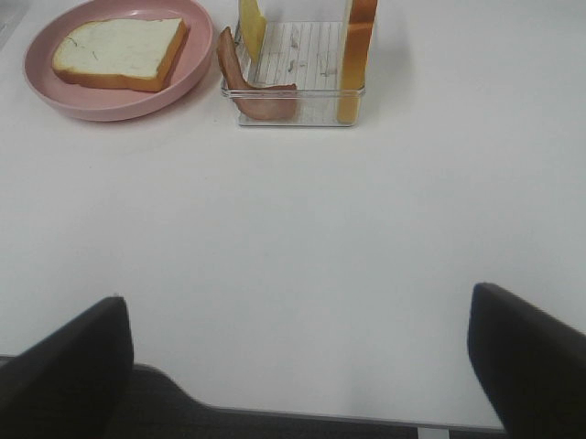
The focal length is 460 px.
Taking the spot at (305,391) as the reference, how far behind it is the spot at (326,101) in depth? 10.4 cm
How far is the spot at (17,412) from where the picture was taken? 7.3 cm
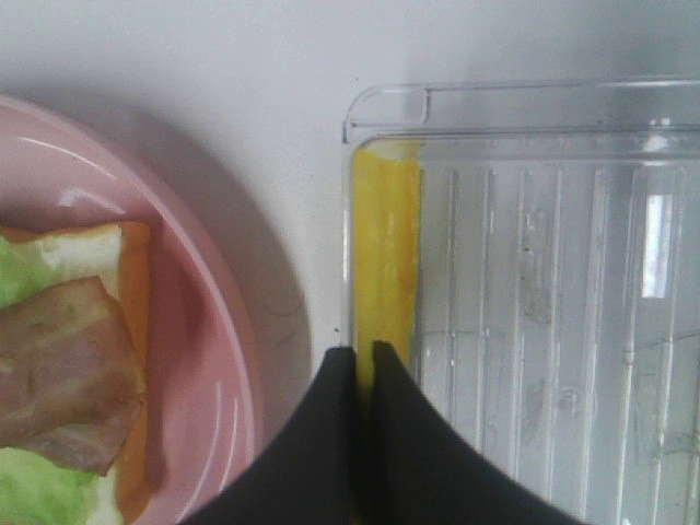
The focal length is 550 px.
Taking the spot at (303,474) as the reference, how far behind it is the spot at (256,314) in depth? 12.2 cm
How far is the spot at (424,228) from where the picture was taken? 17.5 cm
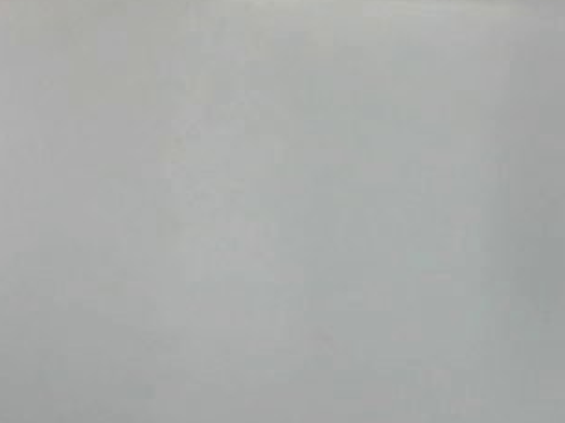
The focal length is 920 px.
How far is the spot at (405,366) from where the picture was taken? 36.7 cm
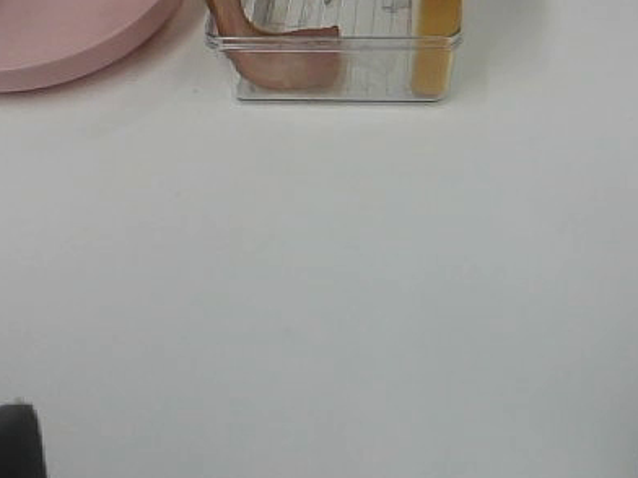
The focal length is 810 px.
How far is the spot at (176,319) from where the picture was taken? 37.8 cm
